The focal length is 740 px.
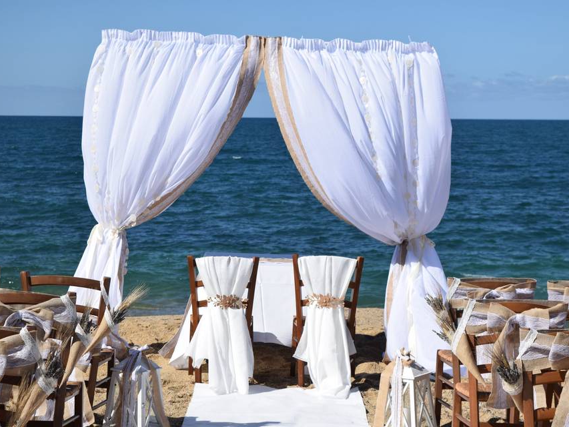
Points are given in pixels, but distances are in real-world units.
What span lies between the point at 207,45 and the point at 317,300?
79.6 inches

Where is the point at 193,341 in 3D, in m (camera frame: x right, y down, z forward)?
(-0.62, 0.87, 4.99)

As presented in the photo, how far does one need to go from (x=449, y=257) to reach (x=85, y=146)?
1036 cm

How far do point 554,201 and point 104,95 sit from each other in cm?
1951

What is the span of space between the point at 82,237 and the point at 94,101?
11.4 m

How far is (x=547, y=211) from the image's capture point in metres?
20.6

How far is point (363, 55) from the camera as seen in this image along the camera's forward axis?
541cm

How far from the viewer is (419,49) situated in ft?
18.0

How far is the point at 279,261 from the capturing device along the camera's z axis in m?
5.92

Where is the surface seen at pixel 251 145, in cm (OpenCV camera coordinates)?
(-180, -372, 4061)

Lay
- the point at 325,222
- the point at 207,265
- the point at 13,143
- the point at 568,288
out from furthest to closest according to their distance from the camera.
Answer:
1. the point at 13,143
2. the point at 325,222
3. the point at 207,265
4. the point at 568,288

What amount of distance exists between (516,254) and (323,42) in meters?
10.6

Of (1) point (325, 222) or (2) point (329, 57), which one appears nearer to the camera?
(2) point (329, 57)

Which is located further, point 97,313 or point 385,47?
point 385,47

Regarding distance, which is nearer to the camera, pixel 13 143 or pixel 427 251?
pixel 427 251

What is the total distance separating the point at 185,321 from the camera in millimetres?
5370

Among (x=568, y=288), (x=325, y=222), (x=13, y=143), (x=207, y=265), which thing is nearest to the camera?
(x=568, y=288)

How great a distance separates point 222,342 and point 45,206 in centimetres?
1665

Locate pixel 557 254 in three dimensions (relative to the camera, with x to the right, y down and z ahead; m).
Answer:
(5.49, 0.83, 14.80)

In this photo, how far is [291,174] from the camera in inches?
1146

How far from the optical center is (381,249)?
49.8ft

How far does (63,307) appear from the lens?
10.8 ft

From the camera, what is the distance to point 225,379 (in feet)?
16.0
